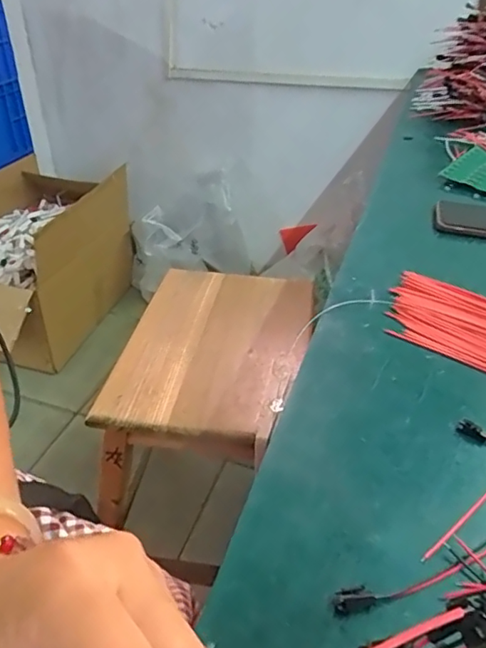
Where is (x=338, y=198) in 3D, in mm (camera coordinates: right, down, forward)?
(261, -348, 1393)

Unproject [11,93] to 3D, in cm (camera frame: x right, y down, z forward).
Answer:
(-68.3, -67.9, 144.3)

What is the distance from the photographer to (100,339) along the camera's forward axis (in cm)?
154.2

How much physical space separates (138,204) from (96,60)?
1.560ft

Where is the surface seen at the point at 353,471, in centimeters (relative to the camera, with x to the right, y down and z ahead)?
(6.9, 9.0, 34.1)

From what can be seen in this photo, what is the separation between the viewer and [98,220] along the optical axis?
4.822ft

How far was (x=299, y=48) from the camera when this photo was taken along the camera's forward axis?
131.4 centimetres

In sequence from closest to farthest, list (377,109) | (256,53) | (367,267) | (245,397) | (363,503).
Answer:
(363,503) < (367,267) < (245,397) < (377,109) < (256,53)

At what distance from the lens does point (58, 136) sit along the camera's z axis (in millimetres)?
1712

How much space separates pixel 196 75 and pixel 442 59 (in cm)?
75.9

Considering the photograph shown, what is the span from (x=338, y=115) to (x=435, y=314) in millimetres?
986

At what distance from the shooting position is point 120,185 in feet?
4.892

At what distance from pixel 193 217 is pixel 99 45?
618 millimetres

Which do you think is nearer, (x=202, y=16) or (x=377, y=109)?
(x=377, y=109)

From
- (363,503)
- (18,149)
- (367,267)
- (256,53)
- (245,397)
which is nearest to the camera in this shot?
(363,503)

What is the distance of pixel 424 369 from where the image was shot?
40.8 centimetres

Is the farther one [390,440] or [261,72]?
[261,72]

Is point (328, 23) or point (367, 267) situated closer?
point (367, 267)

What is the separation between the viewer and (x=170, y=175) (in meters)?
1.622

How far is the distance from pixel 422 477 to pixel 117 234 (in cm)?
131.8

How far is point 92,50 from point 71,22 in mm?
101

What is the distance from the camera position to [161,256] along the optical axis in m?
1.566

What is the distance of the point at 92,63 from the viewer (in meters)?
1.573
